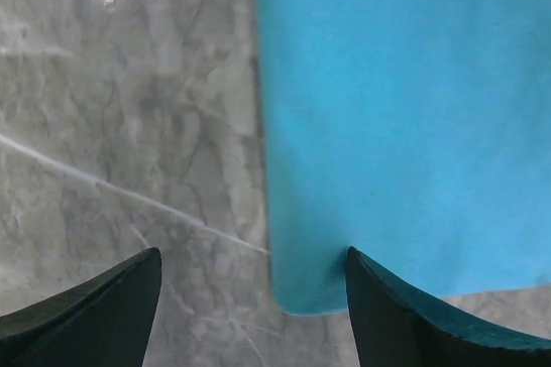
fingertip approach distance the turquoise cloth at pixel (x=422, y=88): 0.045m
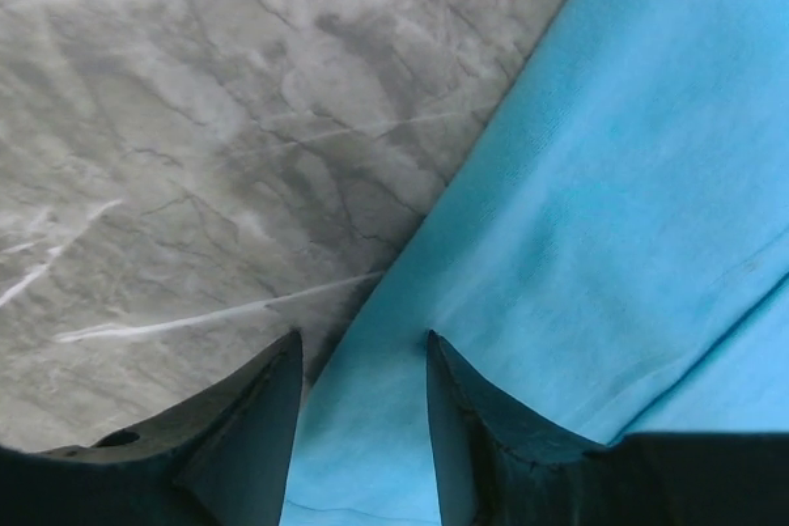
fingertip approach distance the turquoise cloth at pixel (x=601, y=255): 0.017m
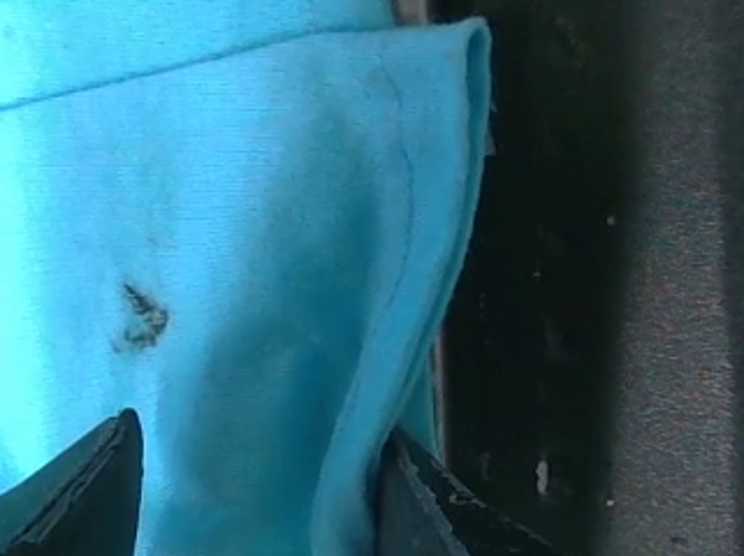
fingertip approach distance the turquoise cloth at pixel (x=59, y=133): 0.047m
